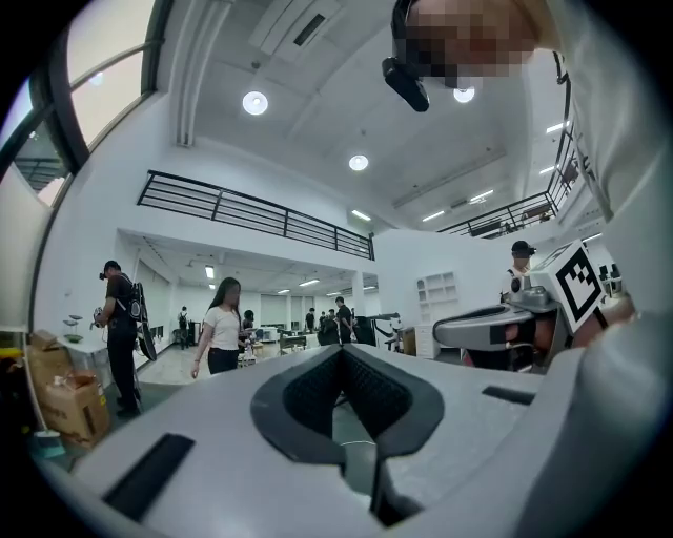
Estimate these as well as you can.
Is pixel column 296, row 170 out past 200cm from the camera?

Yep.

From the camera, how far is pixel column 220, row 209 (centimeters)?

~270cm.

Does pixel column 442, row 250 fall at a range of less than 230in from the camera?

Yep.

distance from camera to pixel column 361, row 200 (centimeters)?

~576cm.

